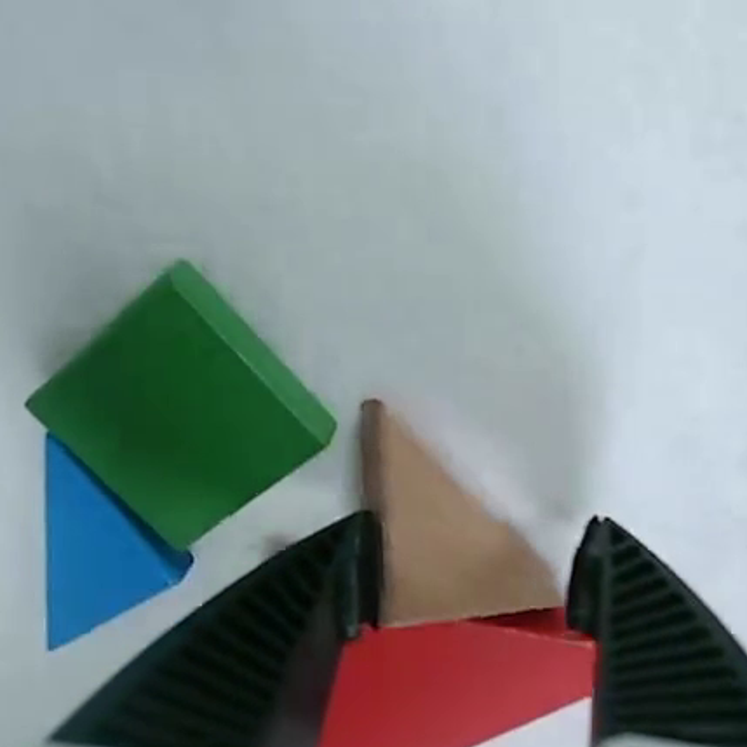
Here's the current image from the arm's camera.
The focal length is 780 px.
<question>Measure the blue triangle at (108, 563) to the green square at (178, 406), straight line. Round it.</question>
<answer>4 cm.</answer>
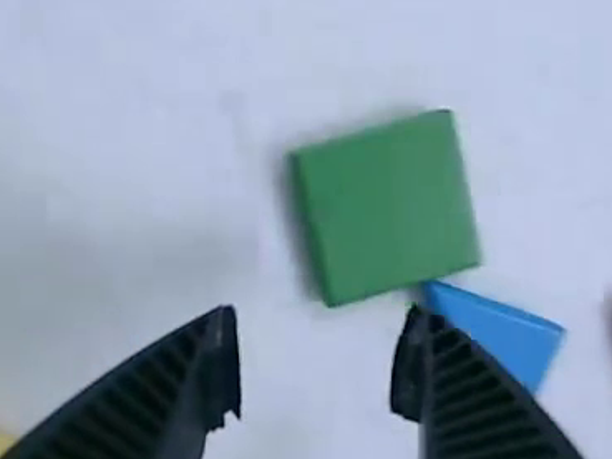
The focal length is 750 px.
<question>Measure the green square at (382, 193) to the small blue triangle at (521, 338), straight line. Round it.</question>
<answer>5 cm.</answer>
